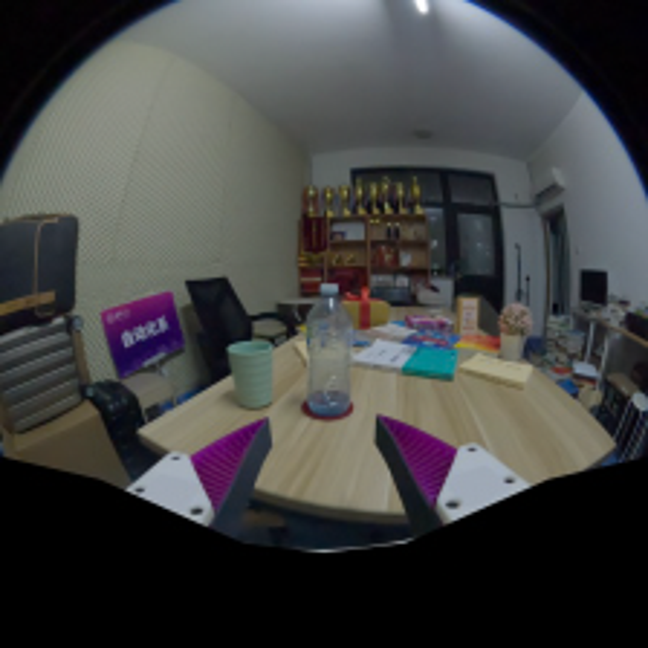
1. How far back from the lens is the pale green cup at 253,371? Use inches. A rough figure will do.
about 16 in
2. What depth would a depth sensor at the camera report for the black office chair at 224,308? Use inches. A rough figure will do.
about 68 in
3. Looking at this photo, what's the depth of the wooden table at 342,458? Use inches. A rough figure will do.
about 12 in
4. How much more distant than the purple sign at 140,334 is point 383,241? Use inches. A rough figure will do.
about 79 in
